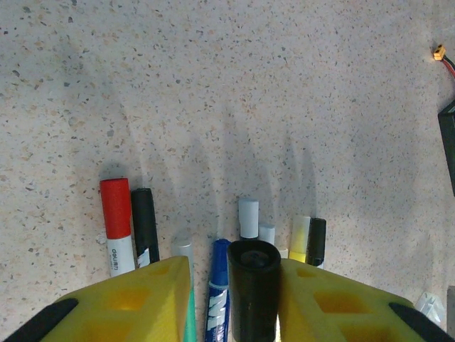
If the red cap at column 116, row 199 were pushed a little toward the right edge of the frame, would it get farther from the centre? no
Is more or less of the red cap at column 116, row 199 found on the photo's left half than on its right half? more
